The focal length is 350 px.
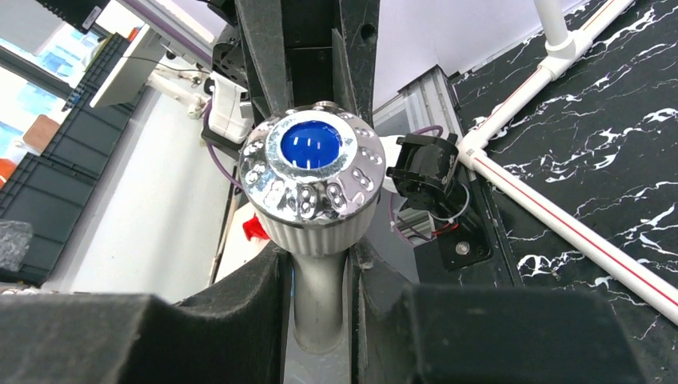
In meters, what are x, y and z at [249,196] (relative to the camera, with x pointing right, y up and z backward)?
(-0.022, 0.000, -0.084)

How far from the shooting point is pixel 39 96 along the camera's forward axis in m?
2.551

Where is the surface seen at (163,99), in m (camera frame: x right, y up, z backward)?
(-1.320, 0.719, -2.580)

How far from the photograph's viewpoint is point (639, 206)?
371mm

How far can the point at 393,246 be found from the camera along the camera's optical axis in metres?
0.570

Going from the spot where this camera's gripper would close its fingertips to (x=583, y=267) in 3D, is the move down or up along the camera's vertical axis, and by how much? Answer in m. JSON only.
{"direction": "down", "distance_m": 0.062}

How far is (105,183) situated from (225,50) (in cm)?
219.3

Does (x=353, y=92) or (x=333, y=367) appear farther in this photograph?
(x=333, y=367)

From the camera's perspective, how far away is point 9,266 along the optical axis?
1.560 metres

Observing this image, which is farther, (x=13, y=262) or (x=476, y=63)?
(x=13, y=262)

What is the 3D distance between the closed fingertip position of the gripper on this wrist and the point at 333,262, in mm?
40

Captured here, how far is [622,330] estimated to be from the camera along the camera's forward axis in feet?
0.105

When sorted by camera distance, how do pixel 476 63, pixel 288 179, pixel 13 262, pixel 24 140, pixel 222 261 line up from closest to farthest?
1. pixel 288 179
2. pixel 476 63
3. pixel 222 261
4. pixel 13 262
5. pixel 24 140

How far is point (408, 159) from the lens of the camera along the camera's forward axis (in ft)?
1.456

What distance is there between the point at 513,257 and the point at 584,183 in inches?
4.81

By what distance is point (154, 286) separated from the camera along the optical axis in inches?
80.24

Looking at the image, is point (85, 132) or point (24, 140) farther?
point (85, 132)

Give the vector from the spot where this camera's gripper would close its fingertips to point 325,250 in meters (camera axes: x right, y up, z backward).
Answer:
(0.004, 0.003, 0.056)

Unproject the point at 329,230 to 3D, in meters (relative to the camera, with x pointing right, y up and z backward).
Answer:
(-0.002, -0.008, -0.083)

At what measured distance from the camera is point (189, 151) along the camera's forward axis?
2.564 m

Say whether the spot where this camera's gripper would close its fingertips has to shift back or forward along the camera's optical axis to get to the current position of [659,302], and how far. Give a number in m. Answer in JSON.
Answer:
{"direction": "forward", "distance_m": 0.161}

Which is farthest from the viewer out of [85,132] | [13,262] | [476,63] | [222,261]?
[85,132]

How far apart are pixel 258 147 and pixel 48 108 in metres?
3.338

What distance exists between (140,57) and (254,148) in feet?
2.878

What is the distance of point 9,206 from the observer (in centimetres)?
168.0

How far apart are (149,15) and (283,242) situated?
62.9 centimetres

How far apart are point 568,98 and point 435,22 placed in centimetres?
26.8
